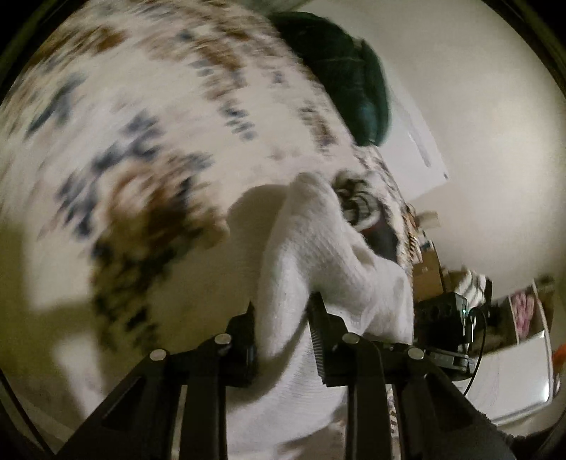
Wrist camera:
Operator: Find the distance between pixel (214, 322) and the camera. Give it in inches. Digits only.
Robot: 8.7
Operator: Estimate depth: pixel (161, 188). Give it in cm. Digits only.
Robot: 21.4
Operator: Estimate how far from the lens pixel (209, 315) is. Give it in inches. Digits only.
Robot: 8.6
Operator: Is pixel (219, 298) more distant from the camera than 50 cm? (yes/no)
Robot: no
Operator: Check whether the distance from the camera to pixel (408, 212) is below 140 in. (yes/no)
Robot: yes
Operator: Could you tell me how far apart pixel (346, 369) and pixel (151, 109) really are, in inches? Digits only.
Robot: 13.6
